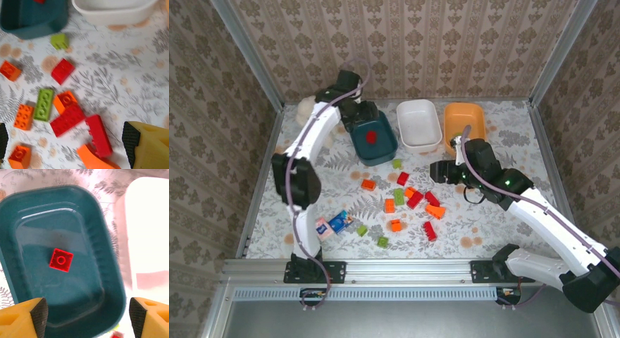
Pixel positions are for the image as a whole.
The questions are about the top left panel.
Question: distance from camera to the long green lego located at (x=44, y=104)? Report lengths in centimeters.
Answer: 34.1 centimeters.

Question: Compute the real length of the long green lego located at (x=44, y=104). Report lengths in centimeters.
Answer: 6.5 centimeters.

